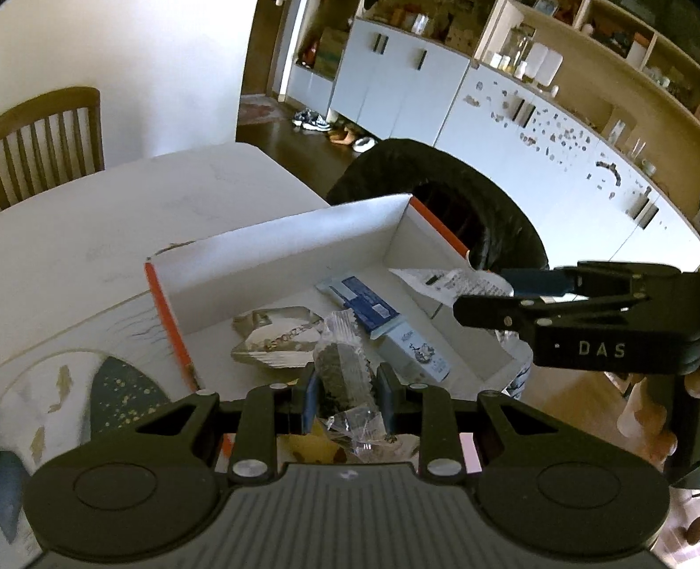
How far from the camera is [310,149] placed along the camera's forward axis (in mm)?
2222

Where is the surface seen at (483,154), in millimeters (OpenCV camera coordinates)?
(758, -739, 1677)

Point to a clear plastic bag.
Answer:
(276,337)

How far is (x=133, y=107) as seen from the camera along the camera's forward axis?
0.827 metres

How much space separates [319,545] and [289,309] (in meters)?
0.253

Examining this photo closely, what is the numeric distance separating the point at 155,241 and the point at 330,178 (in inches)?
70.23

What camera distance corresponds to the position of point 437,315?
0.377 m

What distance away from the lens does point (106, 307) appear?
0.280 m

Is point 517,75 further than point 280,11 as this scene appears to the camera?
No

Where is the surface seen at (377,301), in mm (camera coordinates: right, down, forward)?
(30, 18, 352)

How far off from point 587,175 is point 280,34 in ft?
8.743

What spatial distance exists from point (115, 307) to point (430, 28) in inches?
91.72

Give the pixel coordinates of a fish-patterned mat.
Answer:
(64, 395)

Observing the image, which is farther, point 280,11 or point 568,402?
point 280,11

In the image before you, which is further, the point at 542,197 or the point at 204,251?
the point at 542,197

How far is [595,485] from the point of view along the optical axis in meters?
0.043

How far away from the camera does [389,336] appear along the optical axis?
315 millimetres

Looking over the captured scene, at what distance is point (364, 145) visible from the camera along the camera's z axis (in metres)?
2.311

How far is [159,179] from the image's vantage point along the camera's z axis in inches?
17.04
